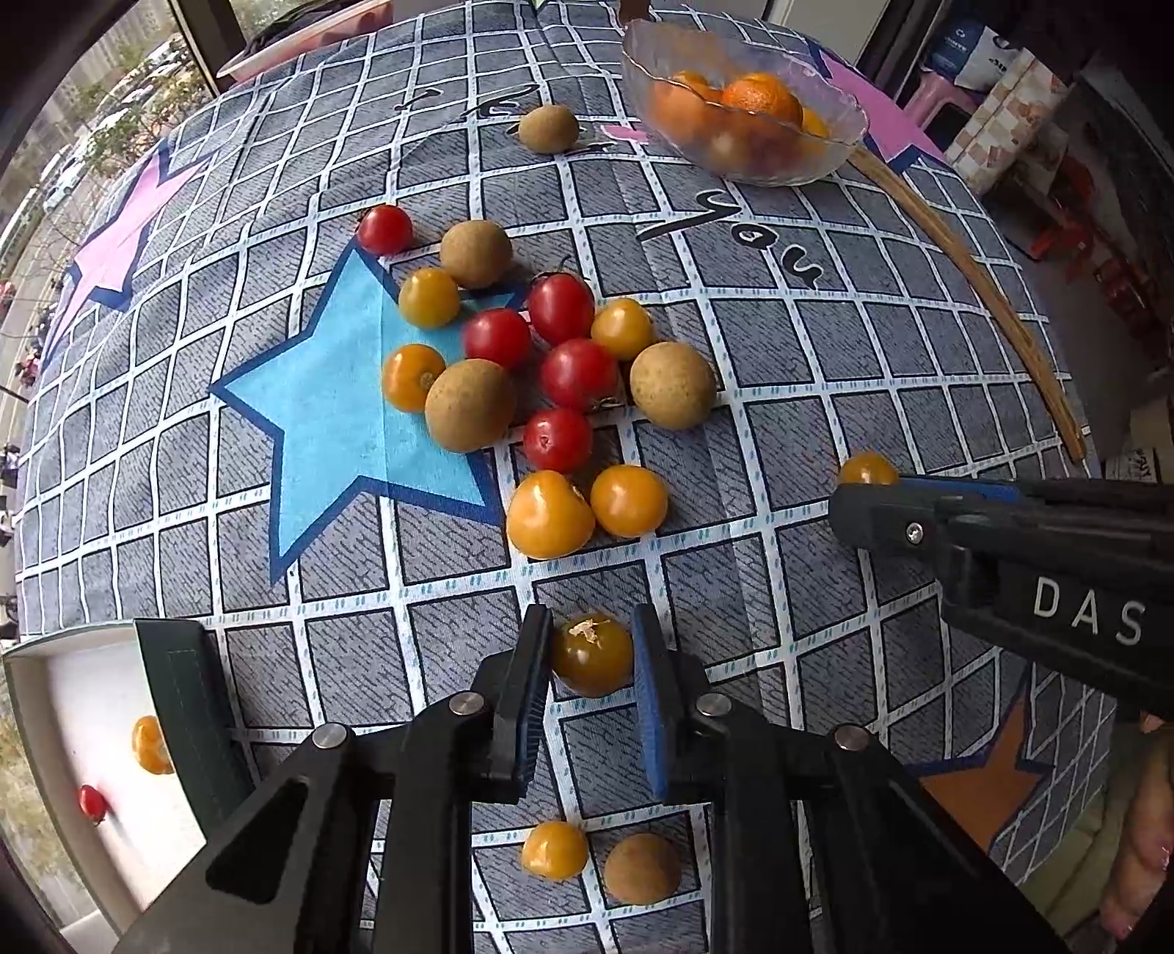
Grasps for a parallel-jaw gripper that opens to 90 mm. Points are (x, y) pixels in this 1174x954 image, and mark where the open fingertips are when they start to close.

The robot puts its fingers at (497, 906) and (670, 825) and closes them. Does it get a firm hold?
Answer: No

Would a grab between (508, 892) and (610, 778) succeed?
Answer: Yes

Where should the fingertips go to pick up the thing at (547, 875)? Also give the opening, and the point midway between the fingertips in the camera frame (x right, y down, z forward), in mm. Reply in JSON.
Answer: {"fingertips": [[488, 837], [621, 840]], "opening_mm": 43, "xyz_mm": [-12, 109, 115]}

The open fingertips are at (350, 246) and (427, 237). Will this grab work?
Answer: Yes

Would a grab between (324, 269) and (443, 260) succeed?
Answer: No

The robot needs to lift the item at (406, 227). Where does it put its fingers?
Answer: [[340, 266], [437, 216]]

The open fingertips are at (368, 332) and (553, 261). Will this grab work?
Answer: Yes

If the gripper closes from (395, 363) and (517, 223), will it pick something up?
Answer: Yes

